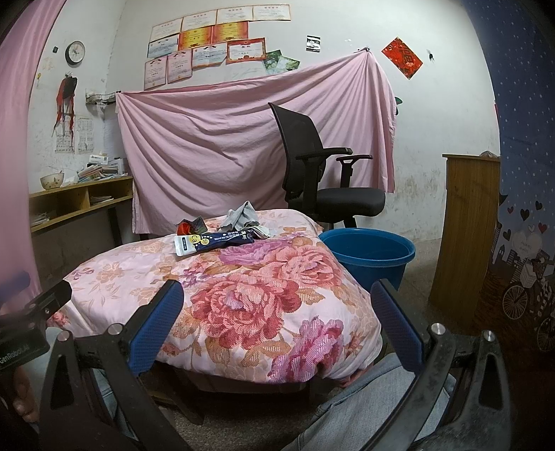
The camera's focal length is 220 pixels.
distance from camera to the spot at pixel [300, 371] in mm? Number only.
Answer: 181
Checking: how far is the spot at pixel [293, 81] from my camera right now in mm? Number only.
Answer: 1180
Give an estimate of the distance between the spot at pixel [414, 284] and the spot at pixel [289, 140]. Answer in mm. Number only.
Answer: 1048
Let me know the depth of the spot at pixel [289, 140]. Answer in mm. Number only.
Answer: 955
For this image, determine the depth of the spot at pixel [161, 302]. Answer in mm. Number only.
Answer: 84
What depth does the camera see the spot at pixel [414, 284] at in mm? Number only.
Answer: 1056
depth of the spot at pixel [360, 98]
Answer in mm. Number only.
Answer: 1237
